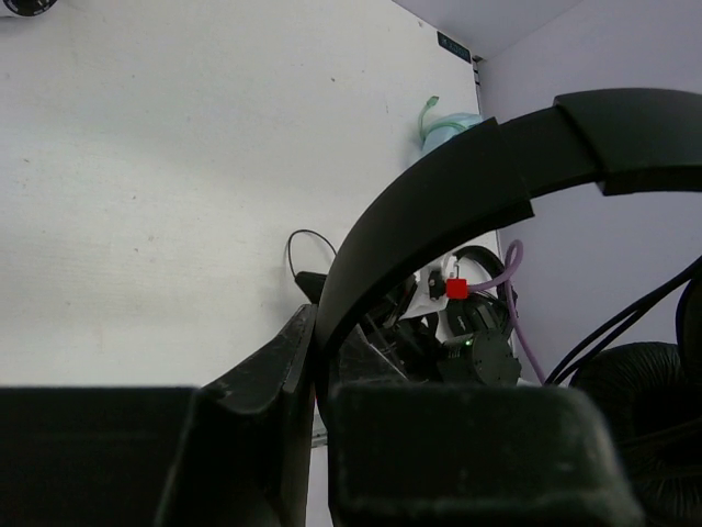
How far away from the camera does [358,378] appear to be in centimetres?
8.4

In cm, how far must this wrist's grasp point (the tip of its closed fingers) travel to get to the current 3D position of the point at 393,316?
28.1

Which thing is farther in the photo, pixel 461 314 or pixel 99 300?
pixel 461 314

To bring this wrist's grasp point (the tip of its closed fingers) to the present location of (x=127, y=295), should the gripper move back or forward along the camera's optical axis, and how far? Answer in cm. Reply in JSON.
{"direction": "forward", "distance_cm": 27.8}

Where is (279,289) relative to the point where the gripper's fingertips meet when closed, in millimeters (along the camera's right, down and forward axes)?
(-73, 10, 385)

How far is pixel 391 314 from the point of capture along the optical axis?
0.43 meters

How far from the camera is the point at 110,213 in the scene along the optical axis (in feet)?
1.41

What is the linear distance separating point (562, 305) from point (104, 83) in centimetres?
80.5

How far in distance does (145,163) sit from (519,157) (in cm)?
46.7

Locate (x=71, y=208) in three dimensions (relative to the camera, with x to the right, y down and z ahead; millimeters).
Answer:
(-260, -57, 410)

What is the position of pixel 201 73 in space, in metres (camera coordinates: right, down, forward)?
(-0.172, -0.237, 0.521)

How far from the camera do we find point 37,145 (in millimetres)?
402

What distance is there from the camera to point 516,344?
0.86 metres

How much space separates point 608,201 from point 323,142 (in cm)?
52.6

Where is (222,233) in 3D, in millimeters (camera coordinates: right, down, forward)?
(-140, -40, 500)

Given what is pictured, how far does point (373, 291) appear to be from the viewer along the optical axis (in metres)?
0.08

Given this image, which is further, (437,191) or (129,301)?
(129,301)

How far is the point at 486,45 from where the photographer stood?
0.93 metres

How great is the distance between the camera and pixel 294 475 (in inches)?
3.21

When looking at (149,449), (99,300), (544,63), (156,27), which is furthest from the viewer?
(544,63)

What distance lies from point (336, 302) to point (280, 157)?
506 mm

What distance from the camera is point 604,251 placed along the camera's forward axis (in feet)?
2.49

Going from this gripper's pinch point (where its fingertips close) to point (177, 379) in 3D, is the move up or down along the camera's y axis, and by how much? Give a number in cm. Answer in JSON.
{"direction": "down", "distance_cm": 9.8}

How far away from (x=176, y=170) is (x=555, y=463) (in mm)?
507

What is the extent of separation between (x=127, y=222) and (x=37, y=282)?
9.8 centimetres

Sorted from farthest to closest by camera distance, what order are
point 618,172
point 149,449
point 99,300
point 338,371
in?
point 99,300, point 338,371, point 618,172, point 149,449
